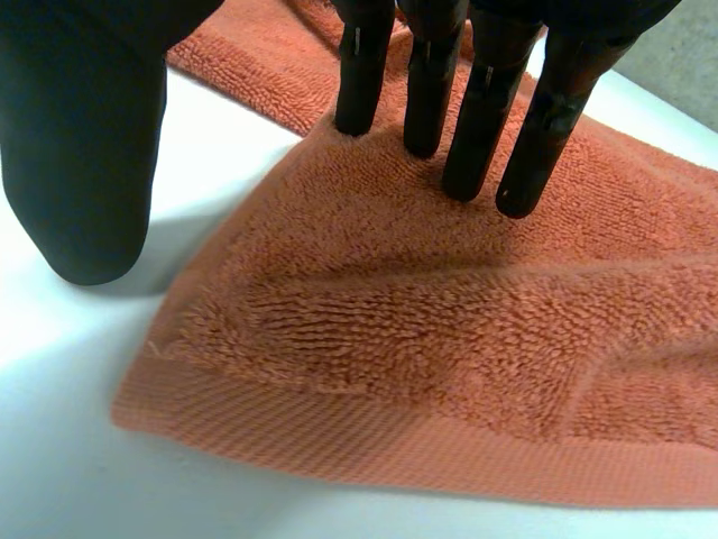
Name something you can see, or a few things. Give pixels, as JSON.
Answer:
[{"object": "towel", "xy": [450, 302]}]

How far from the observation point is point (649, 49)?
2.022 feet

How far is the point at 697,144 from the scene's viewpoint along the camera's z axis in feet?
1.537

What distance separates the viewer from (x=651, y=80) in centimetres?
62.6

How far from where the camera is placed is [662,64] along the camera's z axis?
24.08 inches

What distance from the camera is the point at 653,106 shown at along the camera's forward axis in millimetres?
546
